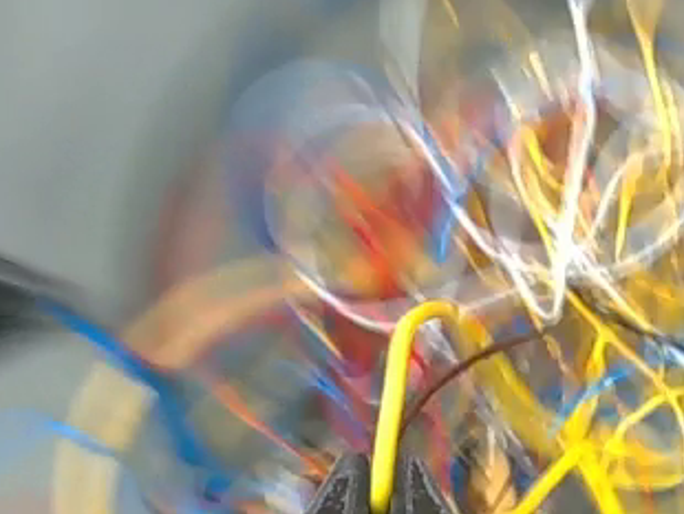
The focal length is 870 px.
Query: Quick one: depth of point 153,190 in cm? Reply in plain English.
Result: 37.2cm or so.
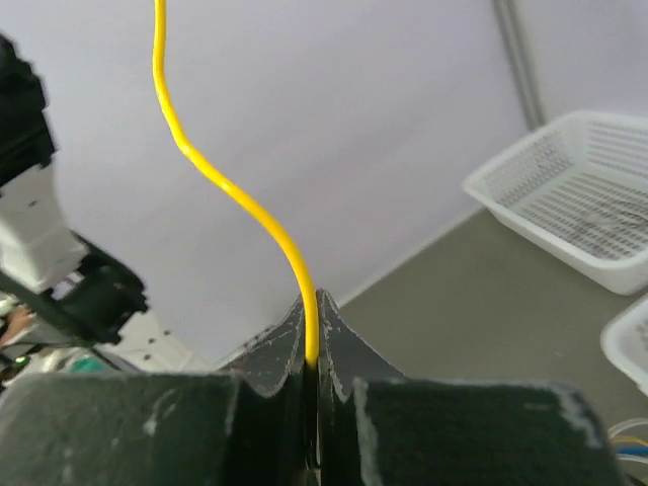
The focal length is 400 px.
Query: Quick one: depth of point 178,239 in cm? Reply in plain English.
Result: 75.6cm or so.
